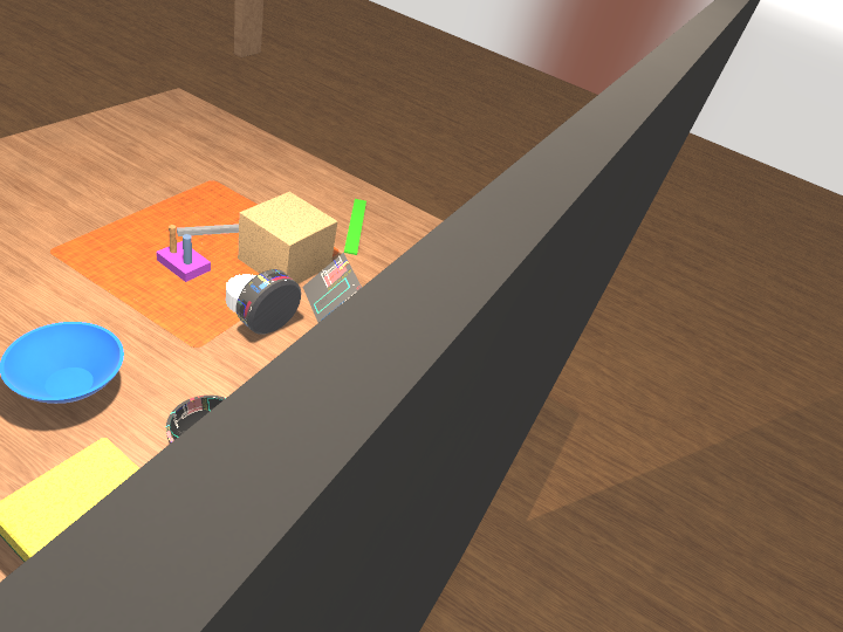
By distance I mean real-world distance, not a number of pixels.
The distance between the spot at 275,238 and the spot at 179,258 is 5.8 inches.
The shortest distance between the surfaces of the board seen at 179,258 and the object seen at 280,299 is 4.6 inches.
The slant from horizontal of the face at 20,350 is 59 deg.
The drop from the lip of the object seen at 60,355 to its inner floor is 1.6 inches.
